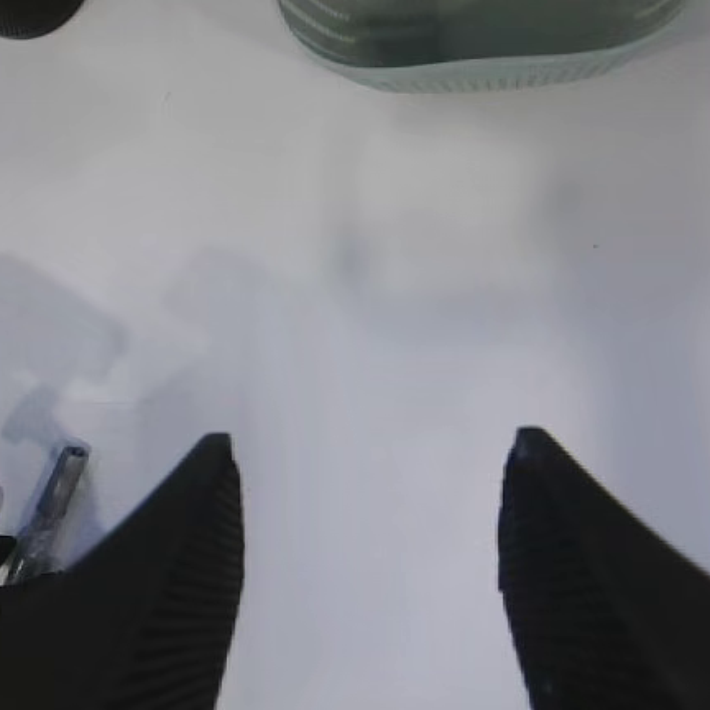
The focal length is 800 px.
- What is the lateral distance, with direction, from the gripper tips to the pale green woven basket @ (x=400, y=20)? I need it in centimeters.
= right by 2.1
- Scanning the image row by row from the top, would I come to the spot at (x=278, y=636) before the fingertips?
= no
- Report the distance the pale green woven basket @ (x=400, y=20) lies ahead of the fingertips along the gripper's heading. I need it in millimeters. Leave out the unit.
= 282
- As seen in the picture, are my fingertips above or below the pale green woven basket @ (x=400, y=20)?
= below
